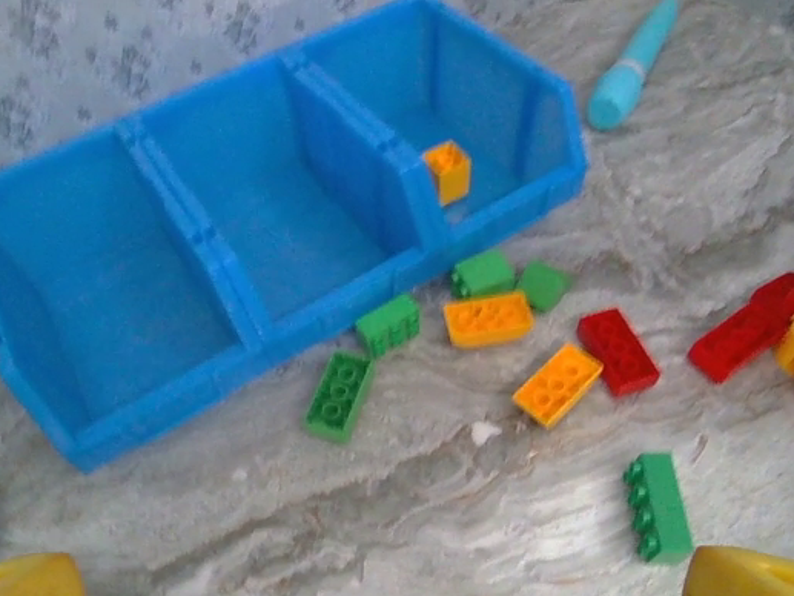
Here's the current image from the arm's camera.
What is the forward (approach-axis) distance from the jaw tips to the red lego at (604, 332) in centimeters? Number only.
34.6
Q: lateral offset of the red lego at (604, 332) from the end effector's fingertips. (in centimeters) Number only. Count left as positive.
-16.8
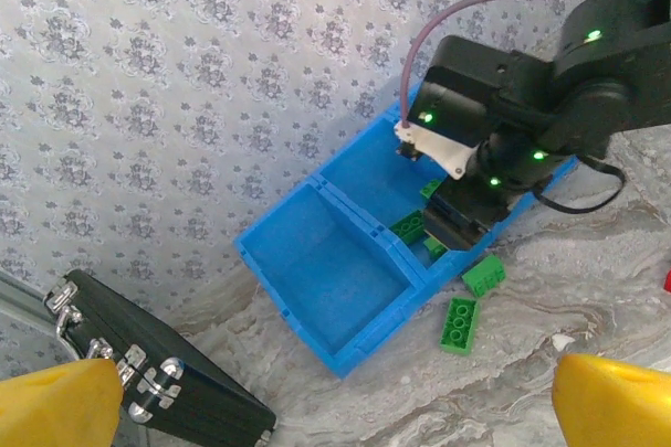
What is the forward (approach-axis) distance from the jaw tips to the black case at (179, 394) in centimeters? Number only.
23.0
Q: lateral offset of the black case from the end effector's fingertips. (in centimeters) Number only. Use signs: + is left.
+14.7
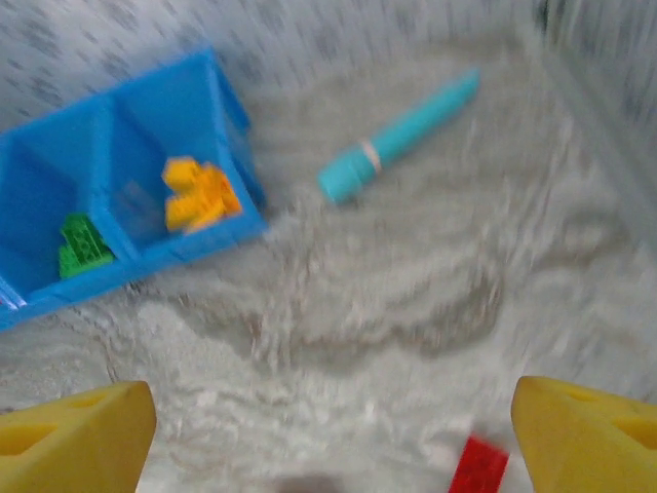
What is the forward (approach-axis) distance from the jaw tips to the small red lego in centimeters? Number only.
13.9
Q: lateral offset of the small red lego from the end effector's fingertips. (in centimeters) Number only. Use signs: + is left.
-12.0
